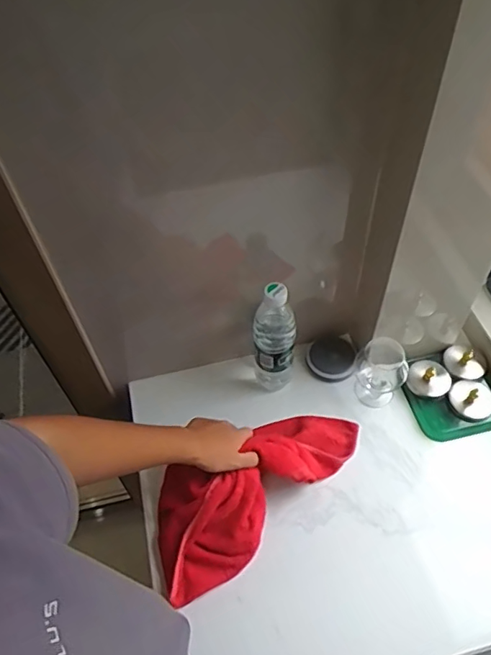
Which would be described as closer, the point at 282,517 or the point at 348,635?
the point at 348,635

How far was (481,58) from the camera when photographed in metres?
0.481

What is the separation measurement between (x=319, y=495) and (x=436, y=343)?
0.343m

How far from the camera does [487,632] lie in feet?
2.154

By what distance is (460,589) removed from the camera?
691 millimetres

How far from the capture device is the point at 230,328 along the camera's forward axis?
892 mm

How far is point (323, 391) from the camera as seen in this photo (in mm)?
874

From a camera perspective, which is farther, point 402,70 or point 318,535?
point 318,535

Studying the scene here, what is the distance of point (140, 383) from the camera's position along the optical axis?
2.984 feet

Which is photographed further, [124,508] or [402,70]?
[124,508]

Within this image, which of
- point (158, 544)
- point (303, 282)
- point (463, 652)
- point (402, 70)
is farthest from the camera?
point (303, 282)

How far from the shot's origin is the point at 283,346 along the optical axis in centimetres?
77.9

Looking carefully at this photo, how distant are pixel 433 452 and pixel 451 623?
234 millimetres

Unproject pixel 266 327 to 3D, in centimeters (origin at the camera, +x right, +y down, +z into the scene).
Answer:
(3.0, -0.1, 75.8)

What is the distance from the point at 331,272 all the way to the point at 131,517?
1.023m

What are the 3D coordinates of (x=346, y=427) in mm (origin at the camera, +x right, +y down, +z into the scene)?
(163, 161, 830)

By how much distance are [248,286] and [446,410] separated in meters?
0.377

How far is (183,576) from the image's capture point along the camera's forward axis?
70.3 cm

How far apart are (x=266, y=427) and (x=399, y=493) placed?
0.222 meters

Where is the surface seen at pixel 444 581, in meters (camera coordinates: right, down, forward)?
(0.269, 0.344, 0.697)

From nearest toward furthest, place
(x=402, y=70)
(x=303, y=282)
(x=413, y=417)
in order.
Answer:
(x=402, y=70) < (x=413, y=417) < (x=303, y=282)

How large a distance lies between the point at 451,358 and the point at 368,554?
13.95 inches

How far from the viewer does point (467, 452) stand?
798mm
